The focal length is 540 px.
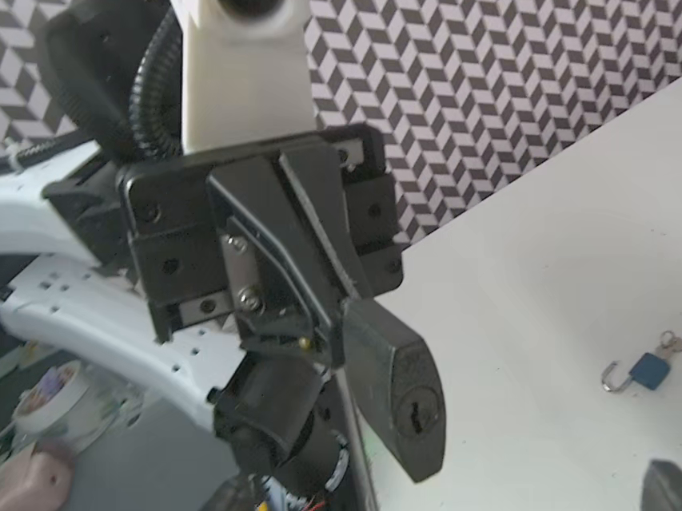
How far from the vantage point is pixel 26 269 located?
496mm

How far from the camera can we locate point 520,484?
0.430m

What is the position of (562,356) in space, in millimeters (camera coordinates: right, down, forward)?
(213, 90, 487)

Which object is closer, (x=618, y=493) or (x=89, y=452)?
(x=618, y=493)

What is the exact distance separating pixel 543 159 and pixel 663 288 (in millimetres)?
356

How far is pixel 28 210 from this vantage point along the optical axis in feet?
1.173

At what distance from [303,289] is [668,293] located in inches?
17.94

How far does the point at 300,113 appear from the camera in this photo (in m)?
0.203

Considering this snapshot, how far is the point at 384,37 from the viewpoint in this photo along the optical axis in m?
0.670

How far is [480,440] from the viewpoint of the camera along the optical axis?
475 millimetres

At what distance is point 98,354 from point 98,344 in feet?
0.054

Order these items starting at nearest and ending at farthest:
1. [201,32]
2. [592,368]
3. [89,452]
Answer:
1. [201,32]
2. [592,368]
3. [89,452]

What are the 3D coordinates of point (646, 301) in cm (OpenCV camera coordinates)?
(29.6, 4.2, 47.8)

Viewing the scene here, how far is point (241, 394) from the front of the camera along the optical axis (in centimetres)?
44.8

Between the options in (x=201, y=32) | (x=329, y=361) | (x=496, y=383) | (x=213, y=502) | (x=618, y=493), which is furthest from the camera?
(x=496, y=383)

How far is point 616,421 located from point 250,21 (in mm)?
406

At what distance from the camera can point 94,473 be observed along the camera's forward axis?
0.733 metres

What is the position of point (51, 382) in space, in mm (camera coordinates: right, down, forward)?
(-372, 156, 803)

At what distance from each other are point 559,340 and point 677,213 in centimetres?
19.8

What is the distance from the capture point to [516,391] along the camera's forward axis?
48.8 cm

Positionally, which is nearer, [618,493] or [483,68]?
[618,493]

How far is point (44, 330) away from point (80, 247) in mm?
186

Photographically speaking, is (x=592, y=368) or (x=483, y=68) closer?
(x=592, y=368)
